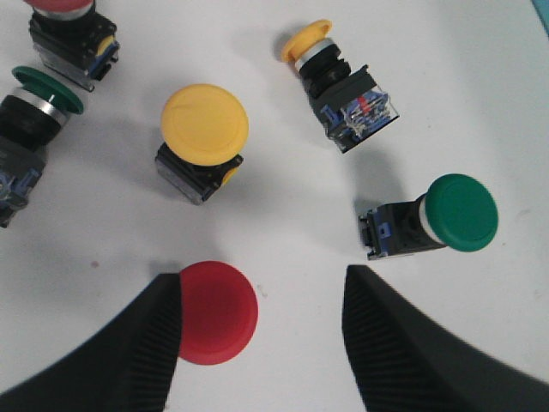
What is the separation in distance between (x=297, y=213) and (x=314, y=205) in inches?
0.51

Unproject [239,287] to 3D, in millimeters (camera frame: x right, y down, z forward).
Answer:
(-15, 43, 178)

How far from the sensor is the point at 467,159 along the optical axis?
31.1 cm

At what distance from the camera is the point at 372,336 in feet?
0.305

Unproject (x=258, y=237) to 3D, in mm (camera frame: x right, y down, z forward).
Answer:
(-10, 31, 258)

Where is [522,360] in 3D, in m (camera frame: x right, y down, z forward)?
(0.163, 0.114, 0.279)

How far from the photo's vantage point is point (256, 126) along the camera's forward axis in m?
0.276

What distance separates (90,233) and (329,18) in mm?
222

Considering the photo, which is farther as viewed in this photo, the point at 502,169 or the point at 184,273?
the point at 502,169

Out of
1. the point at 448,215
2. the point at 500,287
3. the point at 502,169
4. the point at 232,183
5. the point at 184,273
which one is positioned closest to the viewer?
the point at 184,273

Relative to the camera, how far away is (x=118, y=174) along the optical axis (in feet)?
0.812

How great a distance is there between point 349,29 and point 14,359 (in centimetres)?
29.4

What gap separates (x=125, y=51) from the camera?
10.60 inches

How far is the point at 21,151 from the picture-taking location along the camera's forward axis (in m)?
0.210

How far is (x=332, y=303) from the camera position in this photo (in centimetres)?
25.8

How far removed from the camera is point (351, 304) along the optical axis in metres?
0.109

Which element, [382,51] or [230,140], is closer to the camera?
[230,140]

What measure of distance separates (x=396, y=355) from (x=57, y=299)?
0.200 m

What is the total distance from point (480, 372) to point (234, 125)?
0.143 m

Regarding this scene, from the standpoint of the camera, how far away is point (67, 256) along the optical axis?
9.04 inches

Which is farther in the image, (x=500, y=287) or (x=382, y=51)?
(x=382, y=51)

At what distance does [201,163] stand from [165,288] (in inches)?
3.53

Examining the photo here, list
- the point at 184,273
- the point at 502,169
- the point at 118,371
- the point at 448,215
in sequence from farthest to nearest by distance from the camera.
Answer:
the point at 502,169
the point at 448,215
the point at 184,273
the point at 118,371
